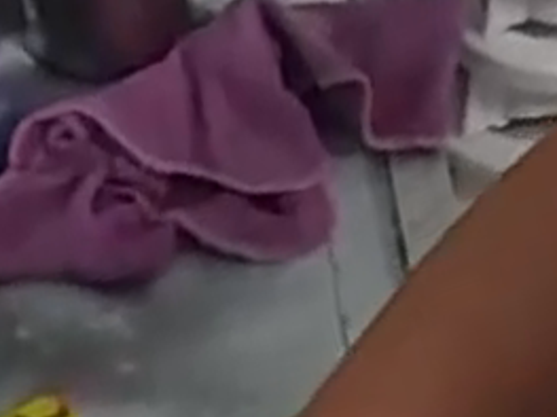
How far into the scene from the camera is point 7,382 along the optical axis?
21.38 inches

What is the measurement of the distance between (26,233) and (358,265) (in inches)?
5.10

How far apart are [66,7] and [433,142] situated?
17.4 cm

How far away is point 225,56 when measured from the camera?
618 millimetres

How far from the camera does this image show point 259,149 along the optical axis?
60.1 centimetres

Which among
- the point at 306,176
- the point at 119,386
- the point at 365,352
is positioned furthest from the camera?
the point at 306,176

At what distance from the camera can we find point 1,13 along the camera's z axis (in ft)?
2.333

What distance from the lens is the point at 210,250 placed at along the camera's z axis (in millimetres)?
589

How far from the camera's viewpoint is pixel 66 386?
1.777 ft

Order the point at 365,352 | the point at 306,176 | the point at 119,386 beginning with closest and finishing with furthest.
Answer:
1. the point at 365,352
2. the point at 119,386
3. the point at 306,176

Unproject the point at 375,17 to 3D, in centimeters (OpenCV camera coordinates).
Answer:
(4.2, -8.3, 65.6)

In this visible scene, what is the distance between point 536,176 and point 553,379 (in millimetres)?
58

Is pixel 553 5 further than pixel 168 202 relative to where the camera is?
Yes

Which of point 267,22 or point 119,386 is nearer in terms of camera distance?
point 119,386

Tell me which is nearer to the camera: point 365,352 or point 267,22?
point 365,352

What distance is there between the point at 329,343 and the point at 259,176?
0.075 meters

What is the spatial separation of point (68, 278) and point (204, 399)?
2.98 inches

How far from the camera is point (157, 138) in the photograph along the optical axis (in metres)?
0.648

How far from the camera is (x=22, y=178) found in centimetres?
58.1

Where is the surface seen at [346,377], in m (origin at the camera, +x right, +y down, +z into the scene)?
(0.019, 0.048, 0.429)

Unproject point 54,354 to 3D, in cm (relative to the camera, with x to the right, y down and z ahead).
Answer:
(-8.4, 5.5, 55.4)

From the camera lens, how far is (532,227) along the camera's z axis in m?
0.429

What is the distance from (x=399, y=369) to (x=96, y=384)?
0.161 meters
